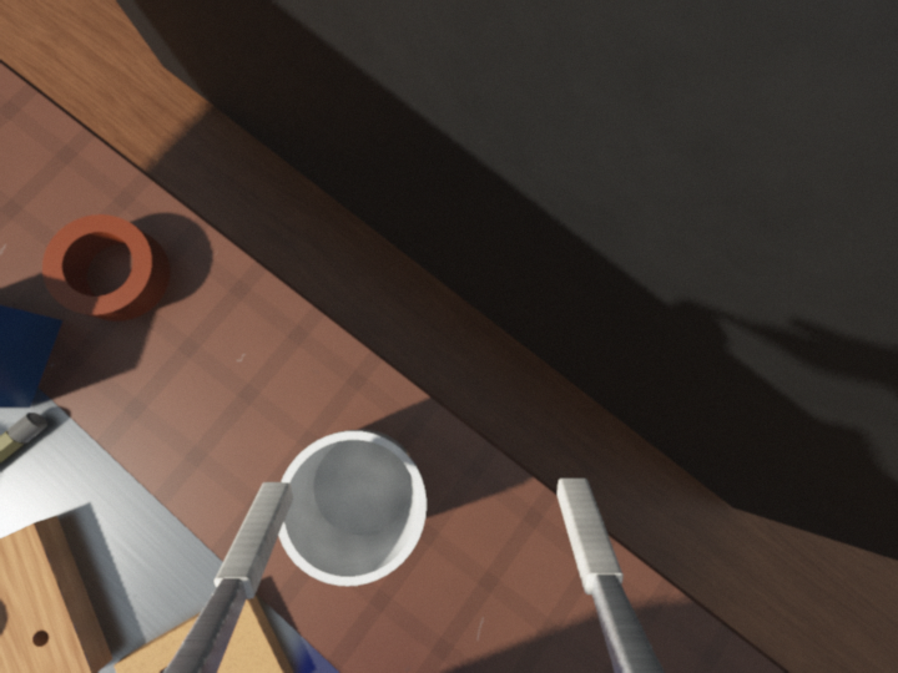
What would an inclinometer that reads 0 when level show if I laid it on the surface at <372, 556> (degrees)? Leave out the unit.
88
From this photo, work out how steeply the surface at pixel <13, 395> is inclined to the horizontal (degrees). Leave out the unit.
90
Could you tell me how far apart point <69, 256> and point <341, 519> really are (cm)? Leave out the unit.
18
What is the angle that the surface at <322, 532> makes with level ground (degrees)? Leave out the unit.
86
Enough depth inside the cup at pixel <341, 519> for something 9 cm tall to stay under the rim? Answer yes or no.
no
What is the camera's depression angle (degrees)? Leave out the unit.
81
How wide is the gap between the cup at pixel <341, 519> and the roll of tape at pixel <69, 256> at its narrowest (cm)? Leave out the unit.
11
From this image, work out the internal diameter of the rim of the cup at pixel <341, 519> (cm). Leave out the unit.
5
